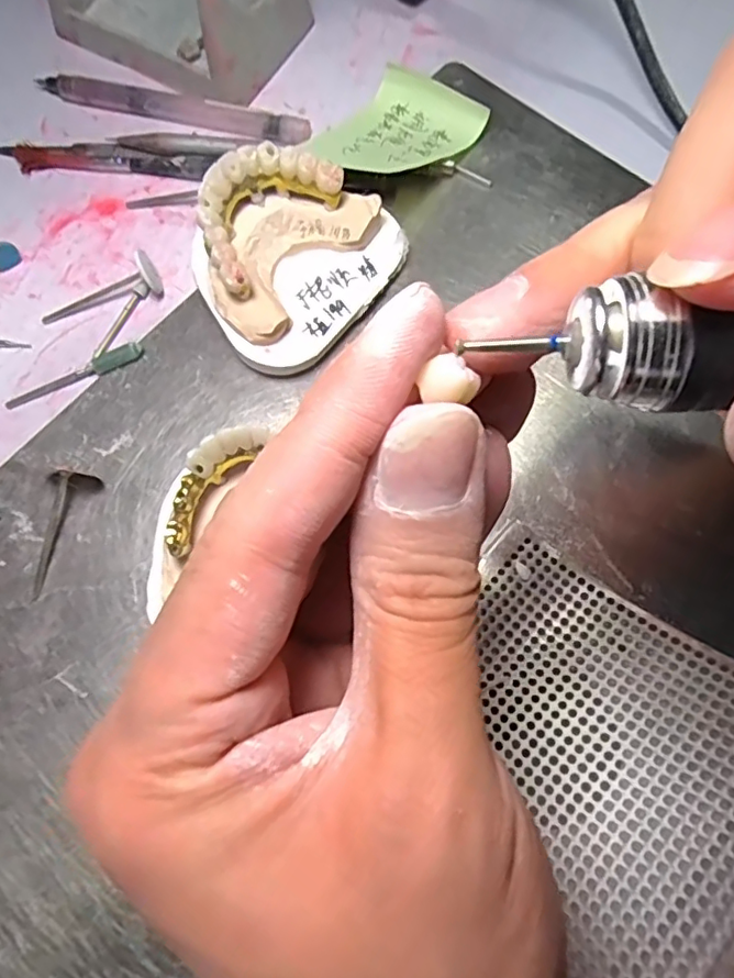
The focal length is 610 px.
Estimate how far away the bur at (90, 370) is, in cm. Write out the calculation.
Edges: (5, 405), (142, 348)
Actual size across the view ≈ 5.6 cm
Apparent size = √((142 − 5)² + (405 − 348)²) = 148 px
Distance = focal length × actual size / apparent size = 610 × 5.6 / 148 = 23.1 cm
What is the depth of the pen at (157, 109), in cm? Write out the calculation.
Edges: (35, 81), (310, 135)
Actual size across the view ≈ 11.9 cm
Apparent size = √((310 − 35)² + (135 − 81)²) = 280 px
Distance = focal length × actual size / apparent size = 610 × 11.9 / 280 = 25.9 cm
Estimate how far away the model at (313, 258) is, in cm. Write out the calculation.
Edges: (206, 170), (360, 318)
Actual size across the view ≈ 7.8 cm
Apparent size = √((360 − 206)² + (318 − 170)²) = 214 px
Distance = focal length × actual size / apparent size = 610 × 7.8 / 214 = 22.2 cm
